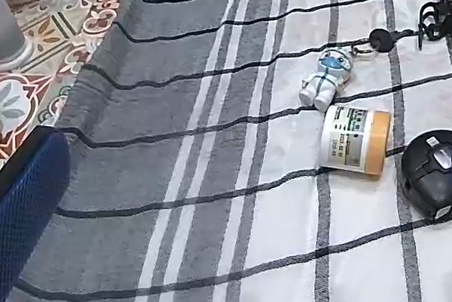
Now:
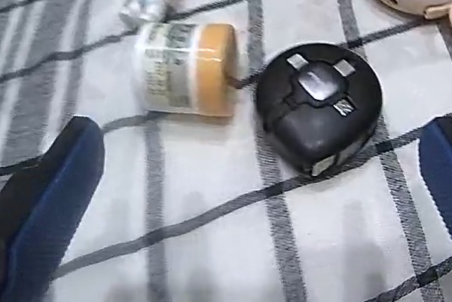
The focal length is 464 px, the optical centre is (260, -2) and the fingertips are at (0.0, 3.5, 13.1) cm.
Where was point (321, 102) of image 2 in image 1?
[446, 170]
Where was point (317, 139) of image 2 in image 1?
[441, 194]
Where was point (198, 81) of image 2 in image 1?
[368, 149]
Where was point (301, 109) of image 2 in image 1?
[433, 174]
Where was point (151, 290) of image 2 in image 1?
[316, 287]
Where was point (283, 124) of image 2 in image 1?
[420, 183]
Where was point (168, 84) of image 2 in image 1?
[346, 150]
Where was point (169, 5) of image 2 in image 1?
[336, 91]
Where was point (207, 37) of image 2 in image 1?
[377, 120]
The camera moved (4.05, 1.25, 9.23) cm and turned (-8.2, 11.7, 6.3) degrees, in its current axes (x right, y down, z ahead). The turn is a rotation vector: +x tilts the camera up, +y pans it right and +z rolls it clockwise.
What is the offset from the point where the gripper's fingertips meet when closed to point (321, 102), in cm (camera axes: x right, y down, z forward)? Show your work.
Match in image 1: (446, 170)
Lens distortion: too large to triangulate
Depth by eye ≈ 17.9 cm
Right of the camera = (x - centre x) * depth / focal length = (321 - 260) * 17.9 / 464 = 2.4 cm
Down from the camera = (y - centre y) * depth / focal length = (102 - (-2)) * 17.9 / 464 = 4.0 cm
From the fingertips = (right, down, depth) - fingertips = (2.4, 4.0, 17.9) - (0.0, 3.5, 13.1) = (2.4, 0.5, 4.8) cm
Is that point where the fingertips would close? no
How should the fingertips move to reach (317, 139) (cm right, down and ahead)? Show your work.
Match in image 1: (441, 194)
Lens distortion: too large to triangulate
Depth by eye ≈ 16.9 cm
Right of the camera ≈ 2.2 cm
Down from the camera ≈ 5.3 cm
From the fingertips = (right, down, depth) - fingertips = (2.2, 5.3, 16.9) - (0.0, 3.5, 13.1) = (2.2, 1.8, 3.8) cm
Is that point where the fingertips would close? no
